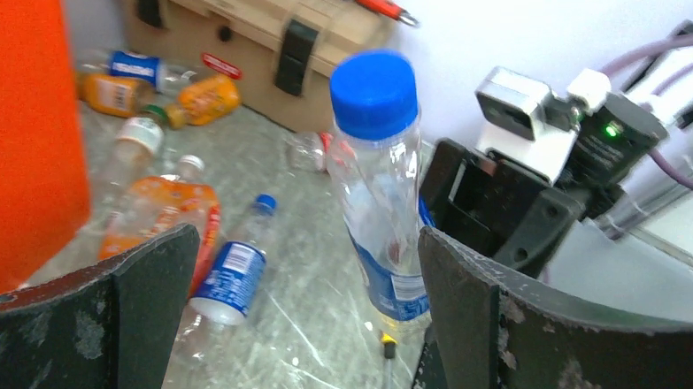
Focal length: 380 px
(1) Out of reach or not: with a 600 mm straight-line reach from the fingertips, is the orange bin seen at (10, 133) out of reach? Reply YES or NO.
Solution: NO
(2) Would you say the claw sits to the left of the small blue-label bottle seen at (232, 275)? Reply YES or NO.
Solution: NO
(3) Toward the small blue-label bottle seen at (232, 275), does the orange bin seen at (10, 133) need to move up or down in the image?
Solution: down
